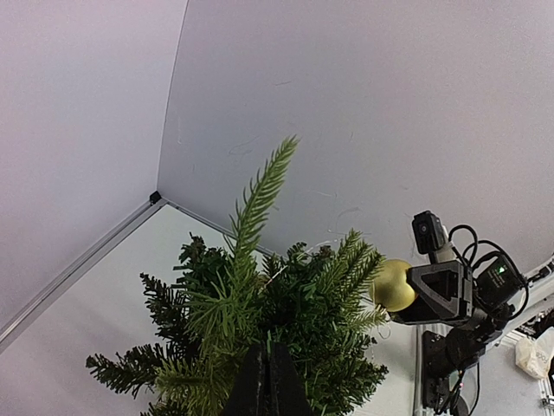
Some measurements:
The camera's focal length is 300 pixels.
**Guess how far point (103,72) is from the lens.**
Point (103,72) sits about 15.9 in away.

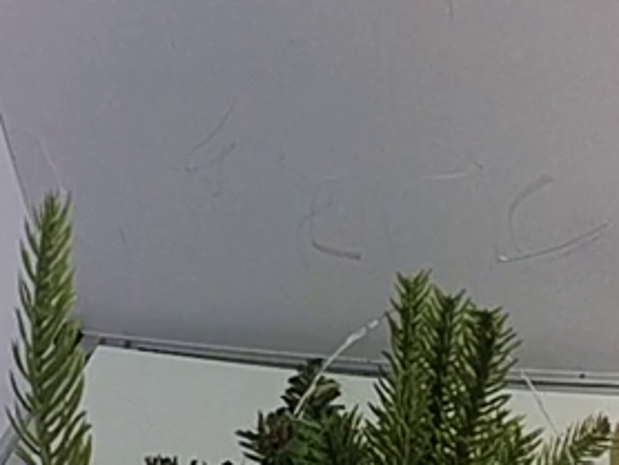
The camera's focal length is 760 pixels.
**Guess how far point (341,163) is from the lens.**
Point (341,163) sits about 24.1 in away.

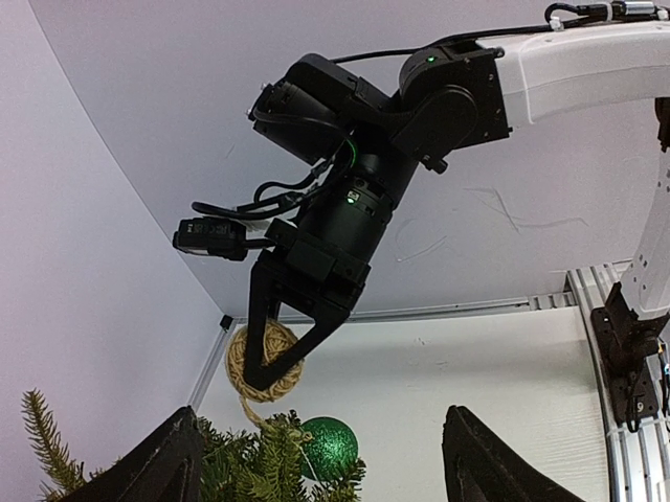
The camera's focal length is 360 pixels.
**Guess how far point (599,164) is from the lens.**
Point (599,164) sits about 15.8 in away.

